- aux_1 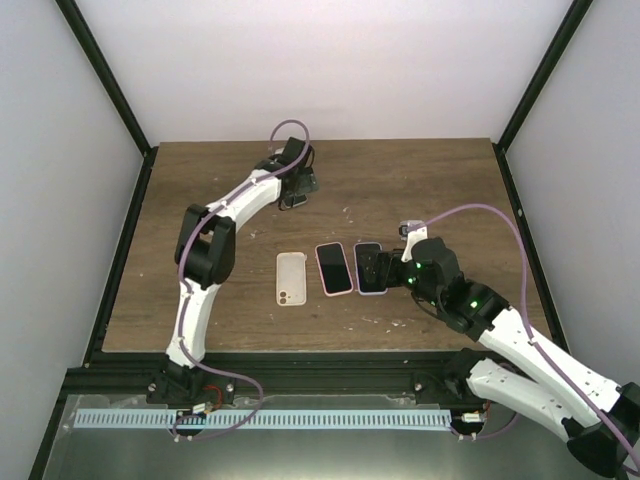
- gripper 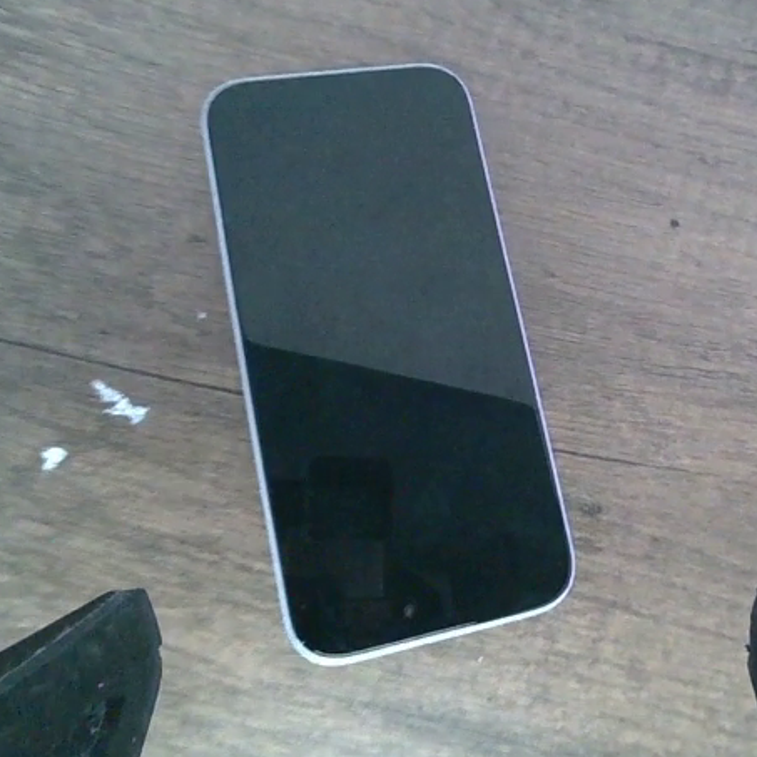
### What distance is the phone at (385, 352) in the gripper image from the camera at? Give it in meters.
0.163 m.

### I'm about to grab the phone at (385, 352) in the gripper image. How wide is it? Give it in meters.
0.070 m.

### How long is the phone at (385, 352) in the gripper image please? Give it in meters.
0.146 m.

